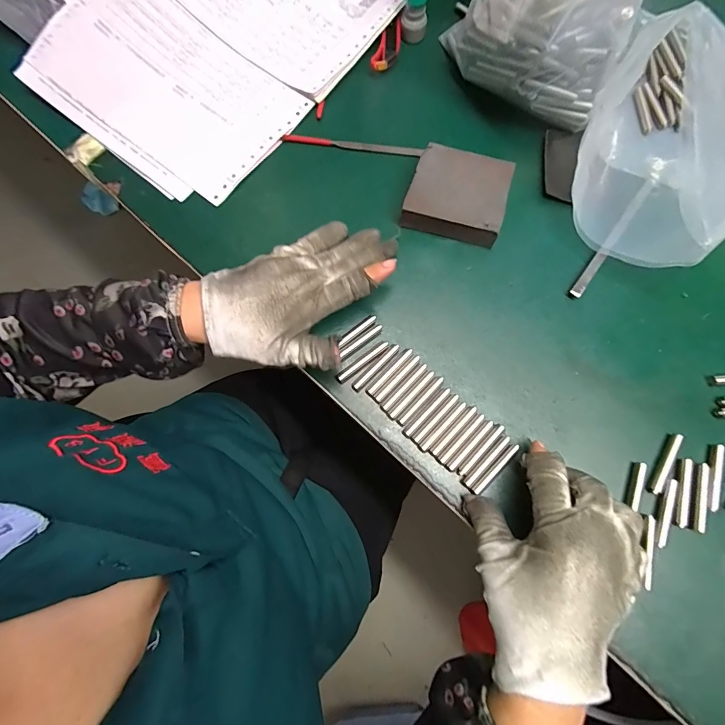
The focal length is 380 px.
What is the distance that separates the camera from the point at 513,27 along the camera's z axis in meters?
0.286

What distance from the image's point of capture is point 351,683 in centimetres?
89.3

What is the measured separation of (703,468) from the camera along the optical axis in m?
0.280

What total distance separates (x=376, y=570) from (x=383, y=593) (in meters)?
0.536

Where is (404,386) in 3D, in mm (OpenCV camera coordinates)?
(33, 18, 295)

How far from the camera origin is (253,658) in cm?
20.7

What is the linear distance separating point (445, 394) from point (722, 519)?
0.220m

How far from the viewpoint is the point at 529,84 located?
1.022 ft

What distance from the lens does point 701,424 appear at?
291 millimetres

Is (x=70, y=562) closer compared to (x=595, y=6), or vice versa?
(x=70, y=562)

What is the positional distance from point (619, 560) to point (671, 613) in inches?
4.06

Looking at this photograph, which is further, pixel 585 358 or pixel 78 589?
pixel 585 358

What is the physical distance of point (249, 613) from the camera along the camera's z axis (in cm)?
22.3

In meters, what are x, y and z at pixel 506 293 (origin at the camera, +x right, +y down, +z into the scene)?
(0.121, -0.057, 0.317)

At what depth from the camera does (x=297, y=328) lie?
0.271 m

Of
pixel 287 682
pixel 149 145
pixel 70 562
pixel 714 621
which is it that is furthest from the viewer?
pixel 149 145

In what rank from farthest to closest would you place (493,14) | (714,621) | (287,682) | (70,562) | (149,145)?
(149,145)
(493,14)
(714,621)
(287,682)
(70,562)

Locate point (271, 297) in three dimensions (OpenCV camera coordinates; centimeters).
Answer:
(-6.5, -4.7, 27.3)

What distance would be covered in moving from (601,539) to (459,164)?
291 mm

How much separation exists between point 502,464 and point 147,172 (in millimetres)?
396

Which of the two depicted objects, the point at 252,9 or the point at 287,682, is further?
the point at 252,9

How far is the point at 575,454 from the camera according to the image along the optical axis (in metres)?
0.286

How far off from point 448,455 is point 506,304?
13.3 centimetres
